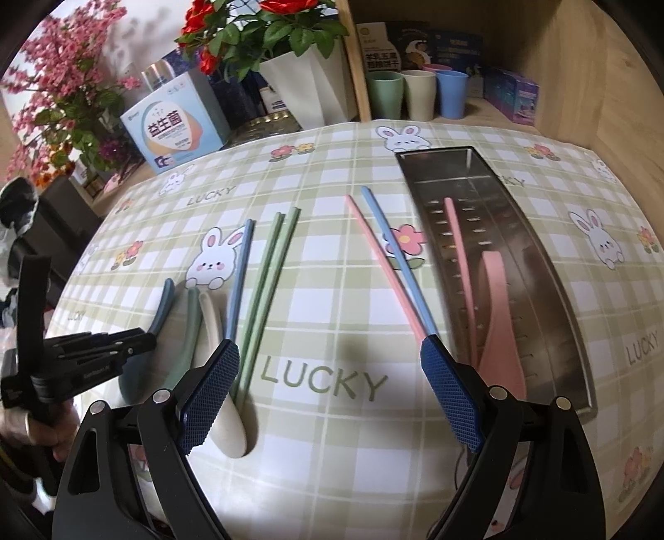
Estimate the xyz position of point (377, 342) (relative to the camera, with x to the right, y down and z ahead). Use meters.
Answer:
(0.037, 0.049, 0.181)

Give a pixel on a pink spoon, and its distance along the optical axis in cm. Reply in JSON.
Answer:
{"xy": [500, 316], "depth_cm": 14.9}

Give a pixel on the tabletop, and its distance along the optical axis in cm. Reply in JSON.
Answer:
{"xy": [332, 436], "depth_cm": 14.8}

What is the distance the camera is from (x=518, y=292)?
171 mm

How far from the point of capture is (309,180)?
1.051 feet

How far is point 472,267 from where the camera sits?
0.641 feet

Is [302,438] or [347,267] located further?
[347,267]

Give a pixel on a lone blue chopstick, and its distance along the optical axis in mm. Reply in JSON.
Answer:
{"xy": [239, 274], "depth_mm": 243}

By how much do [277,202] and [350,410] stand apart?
24.8 cm

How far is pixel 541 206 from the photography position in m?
0.218

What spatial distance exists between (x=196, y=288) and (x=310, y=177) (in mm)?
201

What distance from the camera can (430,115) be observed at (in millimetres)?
418

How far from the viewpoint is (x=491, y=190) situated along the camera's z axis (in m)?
0.208

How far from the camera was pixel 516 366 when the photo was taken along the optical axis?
0.127 m

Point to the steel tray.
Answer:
(556, 291)

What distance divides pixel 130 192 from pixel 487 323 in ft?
2.678

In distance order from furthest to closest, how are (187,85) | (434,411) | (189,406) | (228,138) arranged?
(228,138), (187,85), (434,411), (189,406)

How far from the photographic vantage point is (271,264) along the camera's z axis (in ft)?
0.809

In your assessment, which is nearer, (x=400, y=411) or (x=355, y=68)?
(x=400, y=411)

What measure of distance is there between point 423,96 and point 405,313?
1.434 feet

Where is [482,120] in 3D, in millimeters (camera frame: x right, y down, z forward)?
(337, -339, 407)
